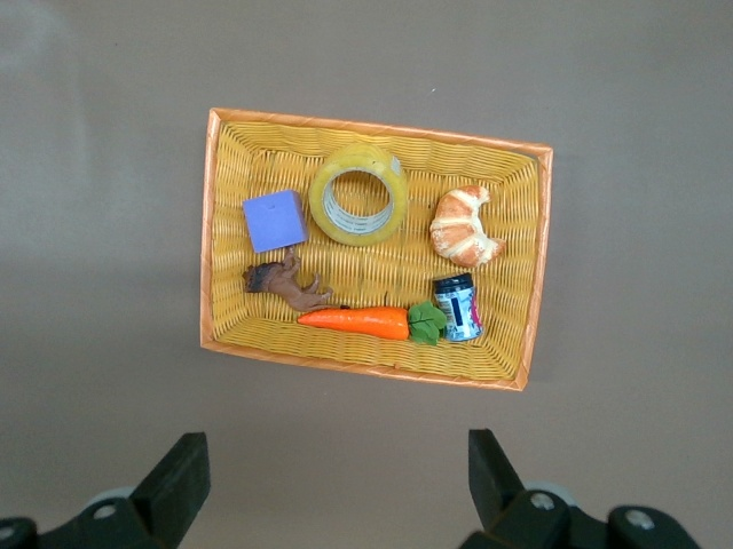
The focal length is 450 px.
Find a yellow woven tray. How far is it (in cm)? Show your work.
Location: (260, 153)
Edge pixels: (203, 231), (544, 268)
Apparent size = √((544 − 203)² + (268 − 231)²) = 343 px
Real size ≈ 39.4 cm
Distance = focal length × real size / apparent size = 450 × 39.4 / 343 = 51.7 cm
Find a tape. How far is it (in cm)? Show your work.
Location: (349, 229)
Edge pixels: (358, 144), (358, 245)
Apparent size = 245 − 144 = 101 px
Real size ≈ 11.5 cm
Distance = focal length × real size / apparent size = 450 × 11.5 / 101 = 51.2 cm
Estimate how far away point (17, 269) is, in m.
0.595
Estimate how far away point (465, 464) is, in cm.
59.9
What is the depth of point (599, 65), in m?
0.540
